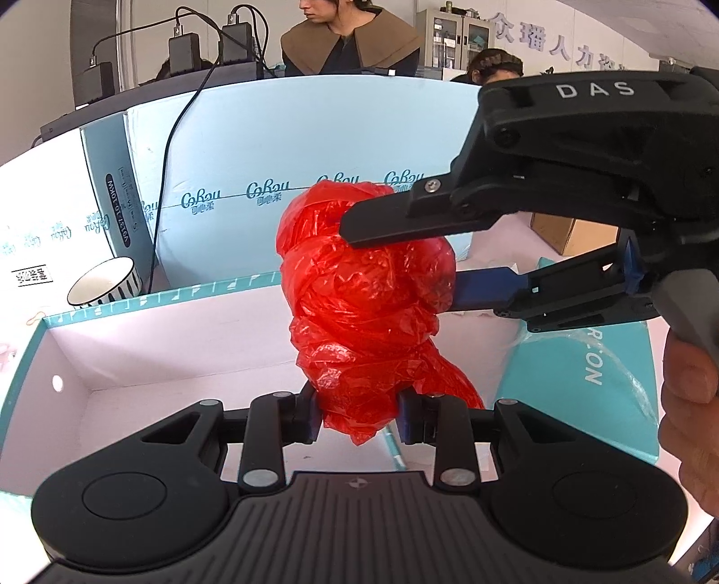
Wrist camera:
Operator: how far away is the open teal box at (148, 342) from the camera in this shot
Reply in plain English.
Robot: 11.0 inches or so.
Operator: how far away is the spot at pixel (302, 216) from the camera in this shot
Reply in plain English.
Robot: 4.7 inches or so.
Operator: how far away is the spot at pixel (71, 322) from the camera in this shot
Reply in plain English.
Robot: 9.4 inches or so.
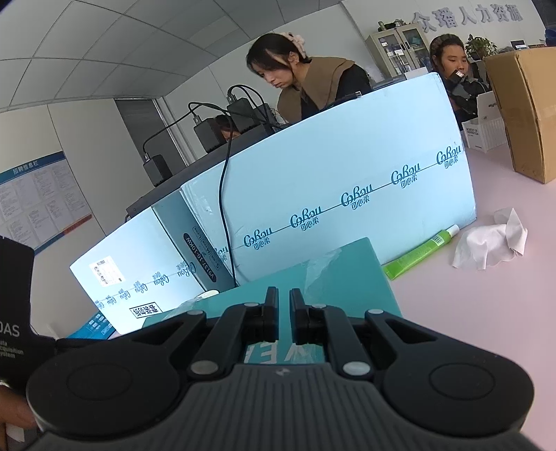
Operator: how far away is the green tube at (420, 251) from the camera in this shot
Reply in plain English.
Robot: 14.9 inches or so.
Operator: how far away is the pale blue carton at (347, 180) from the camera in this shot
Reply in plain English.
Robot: 14.6 inches or so.
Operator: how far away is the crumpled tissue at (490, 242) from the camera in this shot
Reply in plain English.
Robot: 11.6 inches or so.
